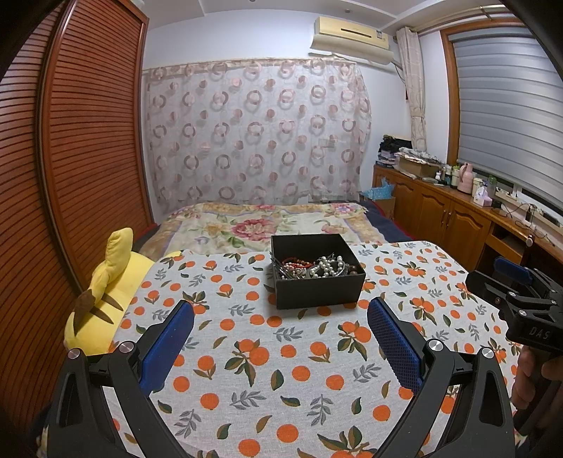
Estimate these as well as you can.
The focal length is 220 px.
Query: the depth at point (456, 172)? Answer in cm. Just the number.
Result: 134.5
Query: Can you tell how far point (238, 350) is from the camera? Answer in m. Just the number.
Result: 0.240
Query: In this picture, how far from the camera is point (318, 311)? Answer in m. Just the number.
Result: 0.299
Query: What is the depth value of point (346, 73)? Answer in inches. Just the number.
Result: 65.9
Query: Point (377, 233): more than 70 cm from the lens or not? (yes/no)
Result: Yes.
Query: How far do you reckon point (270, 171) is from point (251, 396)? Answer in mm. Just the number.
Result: 2088
